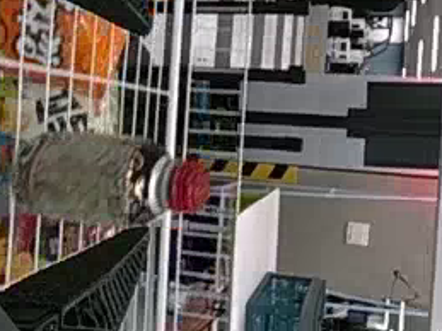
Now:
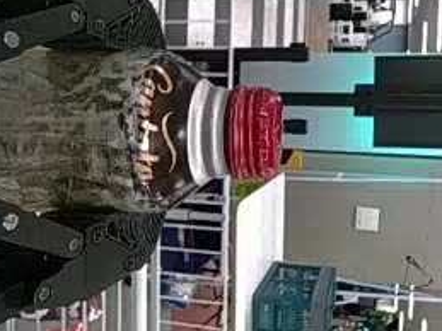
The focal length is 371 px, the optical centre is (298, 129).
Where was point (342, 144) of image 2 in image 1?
[335, 162]
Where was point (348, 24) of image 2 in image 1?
[346, 41]
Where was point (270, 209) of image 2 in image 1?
[265, 221]
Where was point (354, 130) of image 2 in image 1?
[346, 150]
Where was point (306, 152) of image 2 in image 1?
[301, 168]
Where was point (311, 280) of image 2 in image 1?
[302, 291]
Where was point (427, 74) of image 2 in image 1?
[415, 100]
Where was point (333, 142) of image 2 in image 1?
[327, 160]
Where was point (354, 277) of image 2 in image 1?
[343, 290]
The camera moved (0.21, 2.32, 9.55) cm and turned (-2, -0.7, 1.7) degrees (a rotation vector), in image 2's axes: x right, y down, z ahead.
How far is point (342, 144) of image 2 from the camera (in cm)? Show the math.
In image 1: (335, 162)
Lens distortion: small
With the camera's turn undone = (335, 162) rotated by (2, 0.7, -1.7) degrees = (340, 148)
Shift in y = 148 - 144 = 4 px, too small to triangulate
Depth by eye ~ 207.0 cm
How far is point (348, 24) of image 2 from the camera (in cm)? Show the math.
In image 1: (346, 41)
Lens distortion: small
With the camera's turn undone = (346, 41) rotated by (2, 0.7, -1.7) degrees = (348, 26)
Shift in y = 26 - 24 = 2 px, too small to triangulate
Depth by eye ~ 859.9 cm
